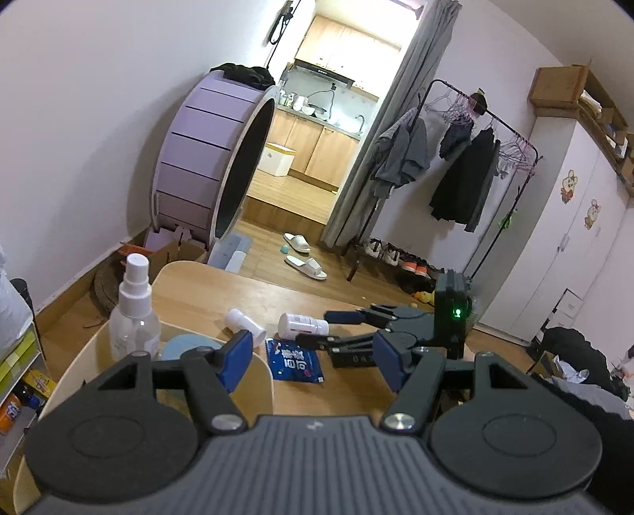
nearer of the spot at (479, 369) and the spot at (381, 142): spot at (479, 369)
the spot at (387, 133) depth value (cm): 161
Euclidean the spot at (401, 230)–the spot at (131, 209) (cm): 180
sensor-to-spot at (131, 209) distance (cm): 107
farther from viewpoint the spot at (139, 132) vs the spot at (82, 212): spot at (139, 132)
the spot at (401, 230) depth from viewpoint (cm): 215
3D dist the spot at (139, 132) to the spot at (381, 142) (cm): 135
